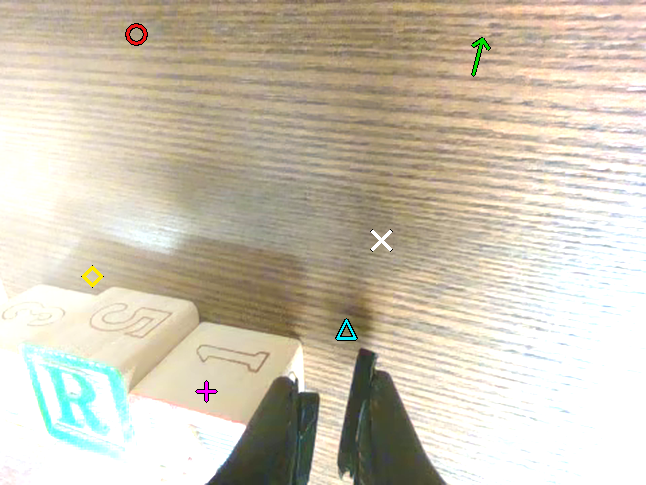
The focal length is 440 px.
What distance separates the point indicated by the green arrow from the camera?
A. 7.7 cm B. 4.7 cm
A.
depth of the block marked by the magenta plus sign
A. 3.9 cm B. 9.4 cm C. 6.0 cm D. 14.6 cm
B.
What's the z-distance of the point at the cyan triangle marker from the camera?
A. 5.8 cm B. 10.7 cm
B.
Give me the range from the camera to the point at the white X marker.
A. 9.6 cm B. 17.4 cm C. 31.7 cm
A.
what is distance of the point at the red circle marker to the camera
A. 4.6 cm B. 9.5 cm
B.
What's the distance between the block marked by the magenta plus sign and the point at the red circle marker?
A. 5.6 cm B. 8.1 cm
B.
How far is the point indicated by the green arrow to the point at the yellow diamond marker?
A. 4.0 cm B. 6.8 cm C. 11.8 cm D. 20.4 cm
C.
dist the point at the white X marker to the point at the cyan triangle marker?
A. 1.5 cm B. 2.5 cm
B.
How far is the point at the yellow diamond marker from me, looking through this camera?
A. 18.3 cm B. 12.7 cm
B.
